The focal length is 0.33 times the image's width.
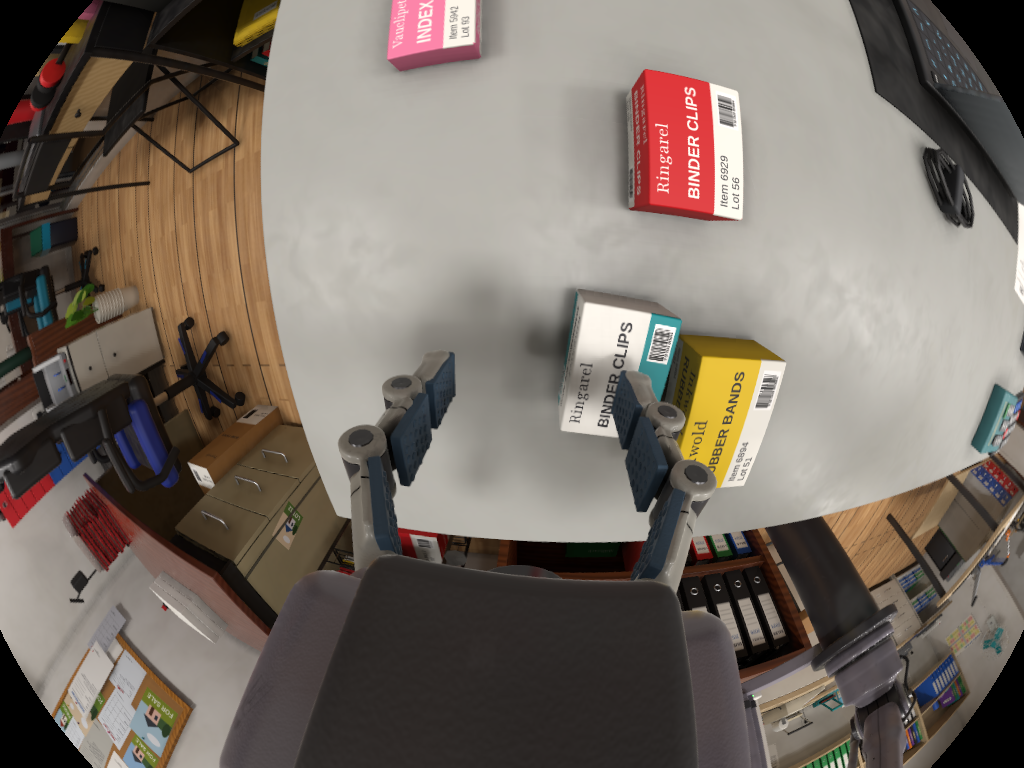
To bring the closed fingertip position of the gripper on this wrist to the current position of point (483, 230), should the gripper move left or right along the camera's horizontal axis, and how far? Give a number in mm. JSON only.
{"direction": "left", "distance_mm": 25}

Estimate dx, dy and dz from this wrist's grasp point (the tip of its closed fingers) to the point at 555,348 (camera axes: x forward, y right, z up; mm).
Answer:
(63, 17, 27)

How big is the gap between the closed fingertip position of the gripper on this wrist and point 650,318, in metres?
0.068

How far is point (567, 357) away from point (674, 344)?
6.1 cm

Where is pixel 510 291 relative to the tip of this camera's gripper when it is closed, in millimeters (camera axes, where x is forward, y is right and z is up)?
(51, -10, 59)

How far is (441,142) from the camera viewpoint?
0.512 feet

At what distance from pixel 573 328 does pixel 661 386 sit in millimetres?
55

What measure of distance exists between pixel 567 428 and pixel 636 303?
7.5cm

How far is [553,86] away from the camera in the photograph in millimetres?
137

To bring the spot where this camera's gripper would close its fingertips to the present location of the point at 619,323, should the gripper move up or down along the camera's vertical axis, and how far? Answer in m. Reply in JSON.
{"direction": "up", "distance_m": 0.034}

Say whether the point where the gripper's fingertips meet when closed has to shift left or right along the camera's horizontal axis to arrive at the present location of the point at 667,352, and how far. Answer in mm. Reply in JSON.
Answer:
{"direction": "right", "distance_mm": 67}

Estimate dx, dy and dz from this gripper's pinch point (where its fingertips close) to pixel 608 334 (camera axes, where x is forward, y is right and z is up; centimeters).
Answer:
(1.5, 3.6, 2.9)

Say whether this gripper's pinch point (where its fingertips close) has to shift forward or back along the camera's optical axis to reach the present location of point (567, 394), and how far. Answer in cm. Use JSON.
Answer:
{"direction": "forward", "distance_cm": 3.2}

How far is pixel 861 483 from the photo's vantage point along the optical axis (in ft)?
0.743

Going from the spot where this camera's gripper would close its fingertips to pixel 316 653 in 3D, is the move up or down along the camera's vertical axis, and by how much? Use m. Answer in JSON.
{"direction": "down", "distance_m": 0.032}

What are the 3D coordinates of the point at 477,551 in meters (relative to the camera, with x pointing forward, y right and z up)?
(1.456, -0.160, -0.778)

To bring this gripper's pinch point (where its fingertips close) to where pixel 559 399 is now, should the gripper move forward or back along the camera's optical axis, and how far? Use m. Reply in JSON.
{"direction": "forward", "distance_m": 0.064}

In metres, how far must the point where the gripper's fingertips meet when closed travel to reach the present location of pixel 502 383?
0.077

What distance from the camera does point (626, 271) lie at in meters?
0.179

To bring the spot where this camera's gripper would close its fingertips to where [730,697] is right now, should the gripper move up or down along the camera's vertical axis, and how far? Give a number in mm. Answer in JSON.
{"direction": "down", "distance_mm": 39}
